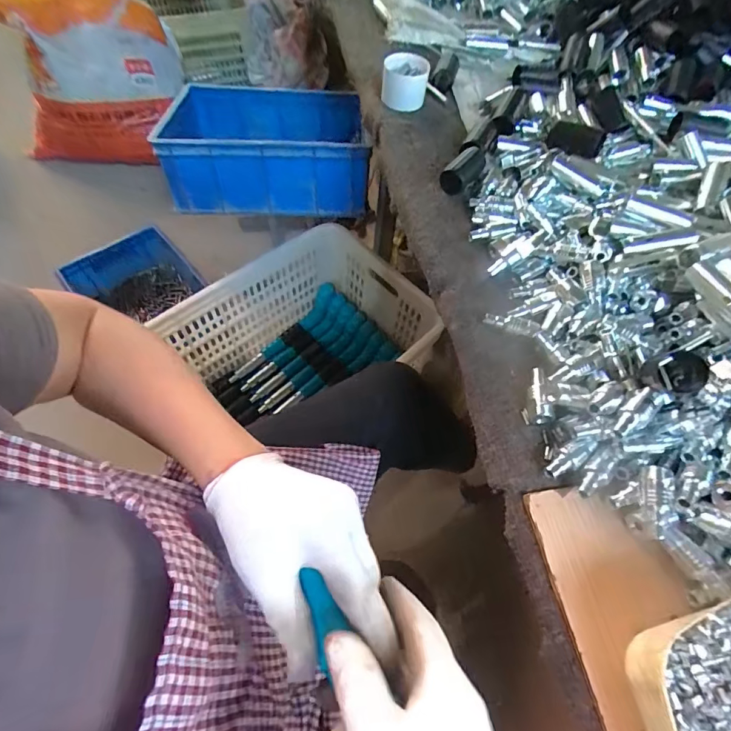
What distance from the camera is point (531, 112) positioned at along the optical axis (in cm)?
60.6

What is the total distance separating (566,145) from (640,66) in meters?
0.31

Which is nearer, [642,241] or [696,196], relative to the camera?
[642,241]

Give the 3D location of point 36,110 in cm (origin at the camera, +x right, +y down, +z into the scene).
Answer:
(-102.0, -79.1, 131.7)

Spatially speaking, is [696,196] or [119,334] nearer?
[119,334]

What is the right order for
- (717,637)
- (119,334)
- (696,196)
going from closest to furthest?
1. (717,637)
2. (119,334)
3. (696,196)

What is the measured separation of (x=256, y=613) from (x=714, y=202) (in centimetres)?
64.0

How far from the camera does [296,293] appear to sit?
99.9 cm

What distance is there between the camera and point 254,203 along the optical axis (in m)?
0.84

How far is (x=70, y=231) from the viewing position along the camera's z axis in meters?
1.49

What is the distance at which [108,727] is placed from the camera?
17.5 cm

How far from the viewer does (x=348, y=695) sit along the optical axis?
0.21 metres

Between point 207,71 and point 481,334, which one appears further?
point 207,71

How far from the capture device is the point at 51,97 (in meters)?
1.27

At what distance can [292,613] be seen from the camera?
0.24m

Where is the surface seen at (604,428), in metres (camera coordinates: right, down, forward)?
(0.200, 0.053, 0.357)

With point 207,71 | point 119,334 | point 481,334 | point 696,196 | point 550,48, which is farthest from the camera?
point 207,71

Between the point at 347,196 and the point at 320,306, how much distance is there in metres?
0.29

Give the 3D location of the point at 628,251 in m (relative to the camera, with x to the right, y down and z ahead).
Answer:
(0.272, -0.118, 0.440)

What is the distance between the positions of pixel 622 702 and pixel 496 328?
307 millimetres

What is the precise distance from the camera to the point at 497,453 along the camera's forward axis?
386 mm

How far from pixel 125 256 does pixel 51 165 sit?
651 mm

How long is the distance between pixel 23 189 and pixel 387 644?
5.908 feet
